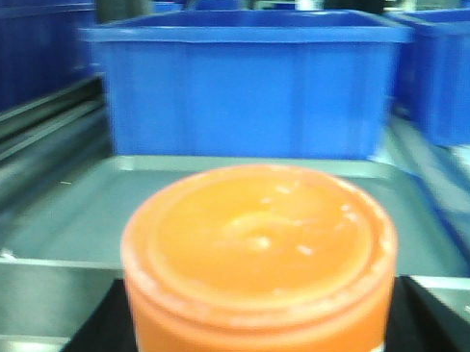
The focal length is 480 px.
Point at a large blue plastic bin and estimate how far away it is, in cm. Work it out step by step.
Position in the image: (252, 84)
Endpoints: (105, 81), (391, 85)
Span in the image = sqrt((391 - 105)^2 + (85 - 81)^2) = 286 px
Real span: about 32.6 cm
Distance from the camera = focal length * real span / span in the image = 480 * 32.6 / 286 = 54.7 cm
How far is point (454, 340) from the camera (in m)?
0.090
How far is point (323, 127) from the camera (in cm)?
55.6
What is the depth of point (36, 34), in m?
0.881
